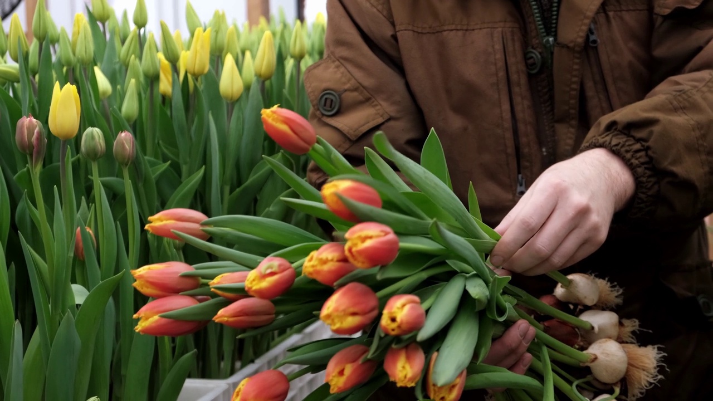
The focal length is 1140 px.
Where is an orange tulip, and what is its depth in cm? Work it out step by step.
Position in the image: (165, 323)
Endpoints: (134, 318), (205, 322)
Size in pixels = √((205 - 134)² + (322 - 318)²) = 71 px
Real size ≈ 6.3 cm
Depth = focal length · real size / size in pixels = 1140 · 6.3 / 71 = 101.2 cm
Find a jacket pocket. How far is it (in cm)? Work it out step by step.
Position in the image: (341, 101)
Endpoints: (312, 65), (366, 131)
Size in pixels = √((366 - 312)² + (131 - 65)²) = 85 px
Real size ≈ 11.3 cm
Depth = focal length · real size / size in pixels = 1140 · 11.3 / 85 = 151.6 cm
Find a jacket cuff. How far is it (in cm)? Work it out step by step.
Position in the image: (636, 168)
Endpoints: (610, 131), (653, 215)
Size in pixels = √((653 - 610)² + (215 - 131)²) = 94 px
Real size ≈ 10.4 cm
Depth = focal length · real size / size in pixels = 1140 · 10.4 / 94 = 126.1 cm
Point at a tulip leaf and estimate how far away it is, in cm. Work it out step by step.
Position in the image: (265, 230)
Endpoints: (206, 220), (323, 241)
Size in pixels = √((323 - 206)² + (241 - 220)²) = 119 px
Real size ≈ 11.1 cm
Depth = focal length · real size / size in pixels = 1140 · 11.1 / 119 = 106.3 cm
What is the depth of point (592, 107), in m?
1.465
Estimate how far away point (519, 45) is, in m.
1.479
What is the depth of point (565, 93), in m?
1.450
